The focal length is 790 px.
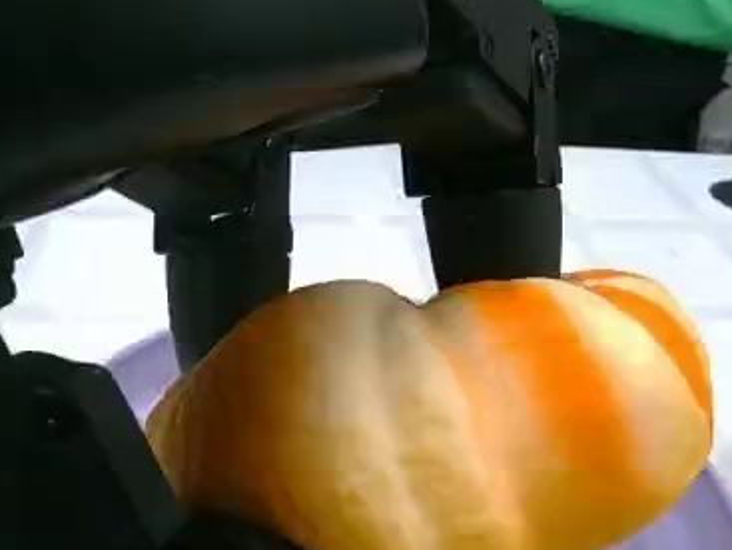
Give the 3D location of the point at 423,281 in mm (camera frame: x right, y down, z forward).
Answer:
(26, 3, 354)

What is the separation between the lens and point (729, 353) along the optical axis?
12.46 inches

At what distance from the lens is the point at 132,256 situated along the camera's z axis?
357 mm

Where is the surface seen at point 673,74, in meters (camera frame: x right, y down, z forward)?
(0.271, -0.178, 0.672)

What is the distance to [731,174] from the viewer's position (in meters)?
0.501

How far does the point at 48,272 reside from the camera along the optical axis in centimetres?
34.0

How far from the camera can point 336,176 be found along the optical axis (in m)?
0.448

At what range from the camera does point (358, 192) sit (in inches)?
16.99

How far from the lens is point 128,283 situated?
1.103 ft

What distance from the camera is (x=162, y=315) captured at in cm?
31.7

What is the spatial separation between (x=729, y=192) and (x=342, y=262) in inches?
10.40
